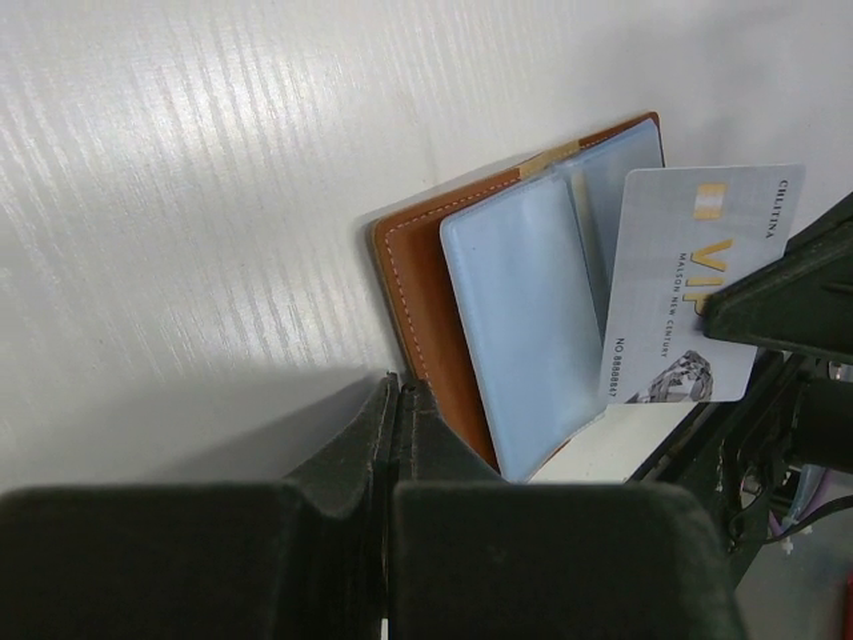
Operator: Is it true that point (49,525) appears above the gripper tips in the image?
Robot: no
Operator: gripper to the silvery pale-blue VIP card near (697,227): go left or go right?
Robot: right
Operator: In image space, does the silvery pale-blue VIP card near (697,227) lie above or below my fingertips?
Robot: above
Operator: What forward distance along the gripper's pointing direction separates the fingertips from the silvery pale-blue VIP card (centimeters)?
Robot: approx. 4.8 cm
